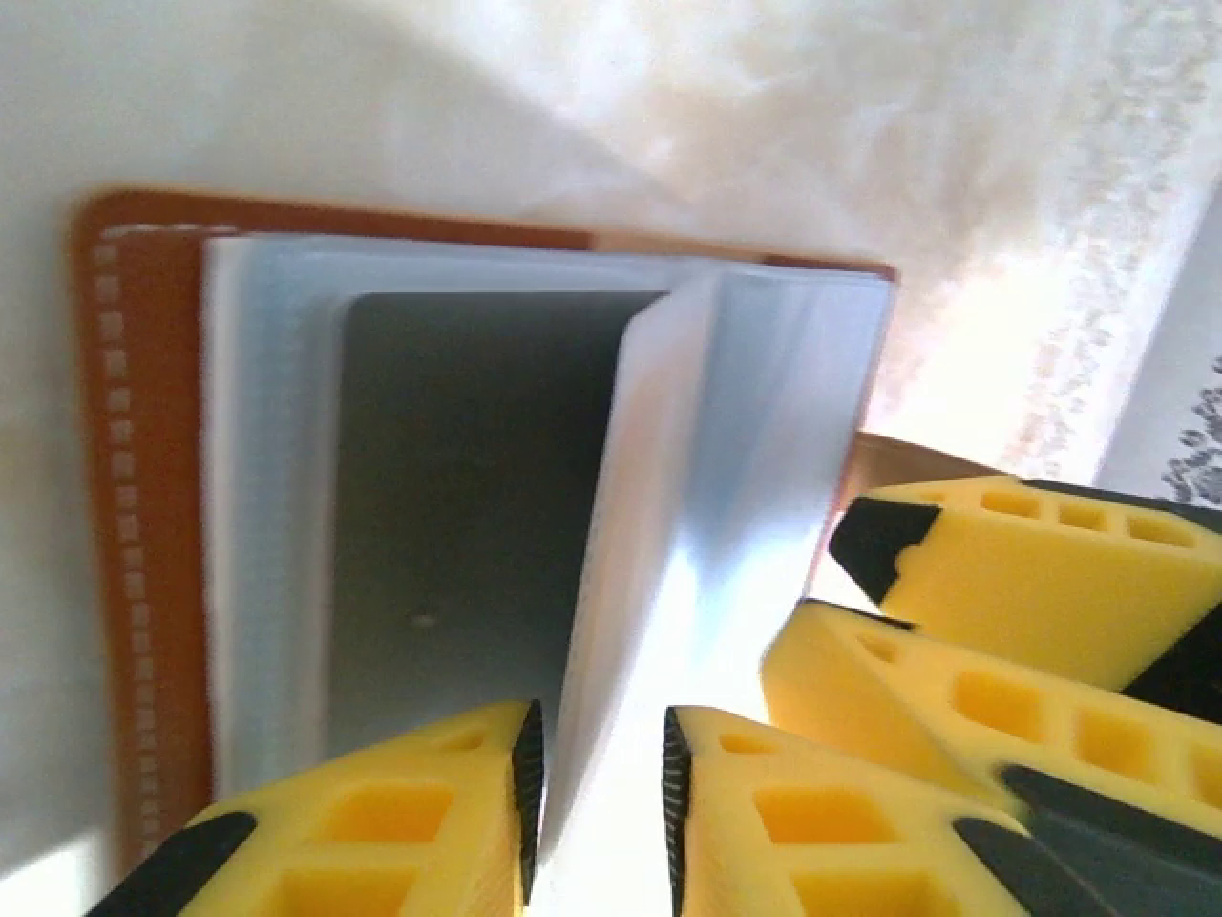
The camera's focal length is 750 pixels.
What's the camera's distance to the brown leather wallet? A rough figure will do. 6 cm
